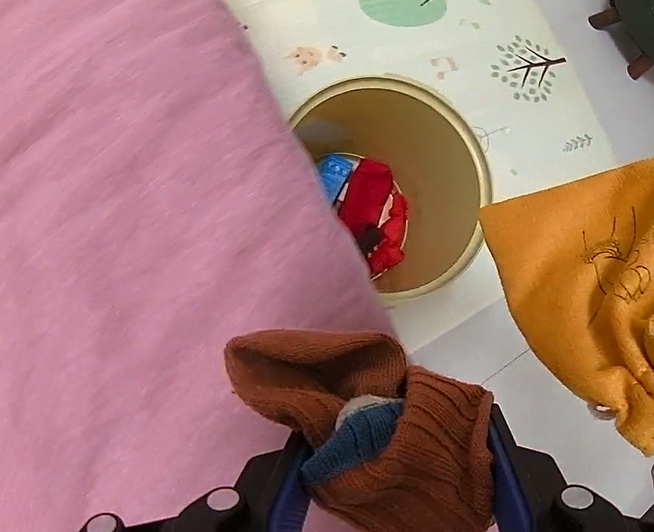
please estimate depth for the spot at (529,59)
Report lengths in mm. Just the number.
840
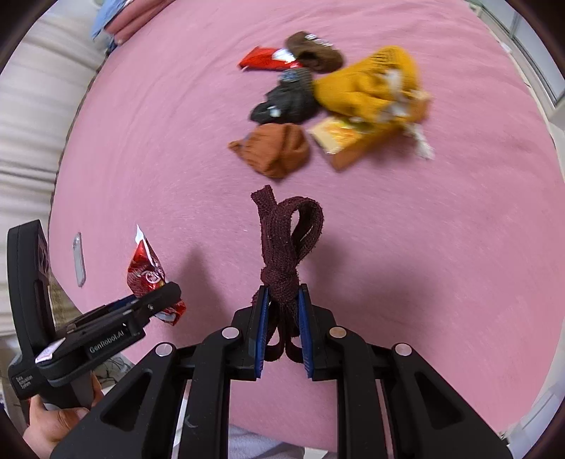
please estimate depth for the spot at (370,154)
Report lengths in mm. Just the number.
174
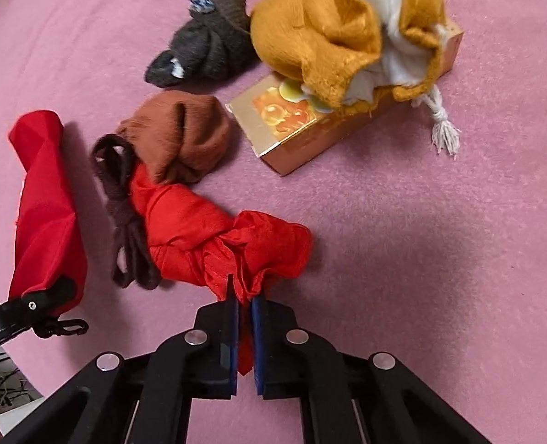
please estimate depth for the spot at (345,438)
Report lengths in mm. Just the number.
45
